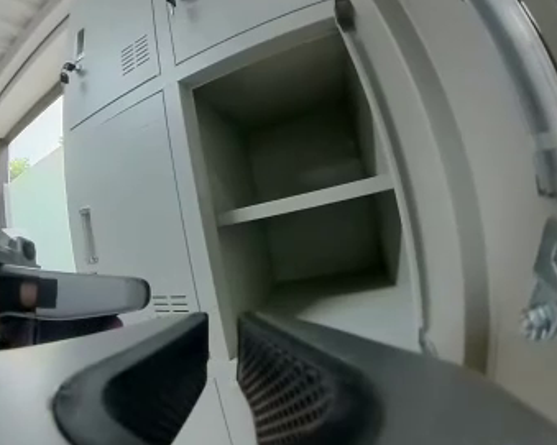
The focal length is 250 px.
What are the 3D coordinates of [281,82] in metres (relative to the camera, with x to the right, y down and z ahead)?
(0.015, -0.260, 0.427)

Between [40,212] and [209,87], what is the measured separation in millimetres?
2249

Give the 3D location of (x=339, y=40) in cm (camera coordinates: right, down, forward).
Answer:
(10.3, -26.4, 31.7)

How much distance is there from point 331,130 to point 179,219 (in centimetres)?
52.2

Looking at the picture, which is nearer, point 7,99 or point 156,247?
point 156,247

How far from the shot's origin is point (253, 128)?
0.72 meters

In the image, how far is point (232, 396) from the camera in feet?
1.07

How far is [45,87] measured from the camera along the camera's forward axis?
4.469ft

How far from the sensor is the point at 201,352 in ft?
0.32

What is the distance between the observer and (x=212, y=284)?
32.1cm

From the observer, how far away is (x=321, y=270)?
71.7 cm

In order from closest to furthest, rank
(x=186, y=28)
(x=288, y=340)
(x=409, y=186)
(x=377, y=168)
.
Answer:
(x=288, y=340), (x=409, y=186), (x=186, y=28), (x=377, y=168)

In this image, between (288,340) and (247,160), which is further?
(247,160)

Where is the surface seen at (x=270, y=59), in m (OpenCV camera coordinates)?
(-0.003, -0.247, 0.336)

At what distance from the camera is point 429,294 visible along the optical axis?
26.5cm

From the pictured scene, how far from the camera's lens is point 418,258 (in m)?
0.27

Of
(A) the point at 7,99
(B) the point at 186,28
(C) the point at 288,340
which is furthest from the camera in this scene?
(A) the point at 7,99

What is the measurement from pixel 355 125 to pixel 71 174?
0.65 metres

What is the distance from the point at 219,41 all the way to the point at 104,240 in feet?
1.25

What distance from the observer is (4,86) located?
114.6 cm

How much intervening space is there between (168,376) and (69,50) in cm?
70.8

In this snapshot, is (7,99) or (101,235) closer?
(101,235)

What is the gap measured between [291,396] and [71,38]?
766mm
